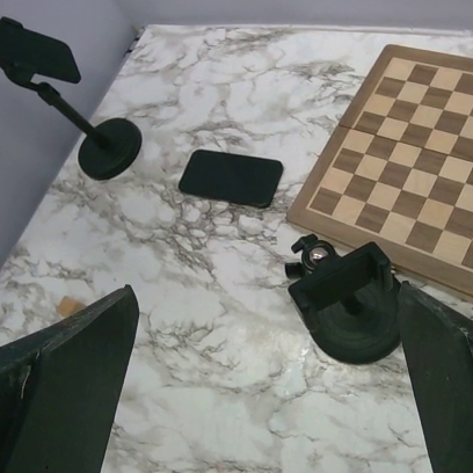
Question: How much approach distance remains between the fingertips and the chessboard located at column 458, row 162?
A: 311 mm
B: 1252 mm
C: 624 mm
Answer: A: 311 mm

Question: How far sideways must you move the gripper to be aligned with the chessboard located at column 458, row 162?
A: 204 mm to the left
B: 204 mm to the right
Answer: B: 204 mm to the right

